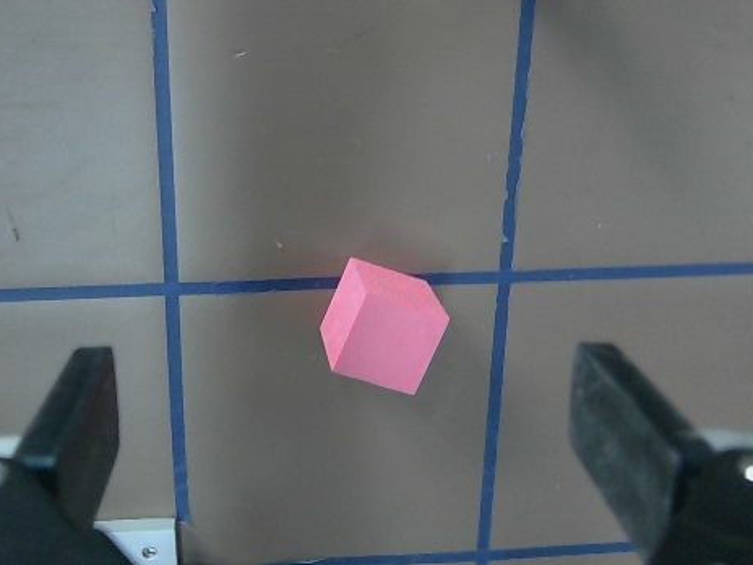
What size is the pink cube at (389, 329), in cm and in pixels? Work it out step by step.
Actual size ≈ 8.0 cm
Edge pixels: (328, 309), (438, 345)
Size in pixels = √((438 - 328)² + (345 - 309)²) = 116 px
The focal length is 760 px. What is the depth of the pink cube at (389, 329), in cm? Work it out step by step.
Depth = focal length × actual size / size in pixels = 760 × 8.0 / 116 = 52.4 cm
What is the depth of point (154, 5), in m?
0.478
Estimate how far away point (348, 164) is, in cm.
51.7
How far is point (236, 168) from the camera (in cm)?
51.1
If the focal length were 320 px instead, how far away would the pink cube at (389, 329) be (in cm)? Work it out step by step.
Depth = focal length × actual size / size in pixels = 320 × 8.0 / 116 = 22.1 cm
